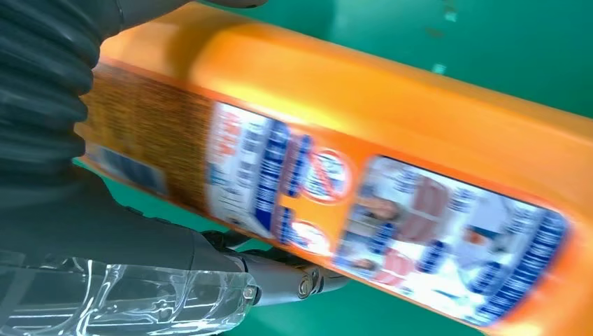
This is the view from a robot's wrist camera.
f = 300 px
Report the depth value at the spot at pixel (282,82). -> 0.091 m
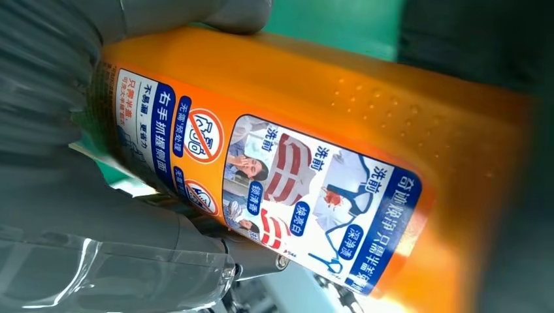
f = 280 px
Report the depth value at the spot at pixel (373,149). -> 0.071 m
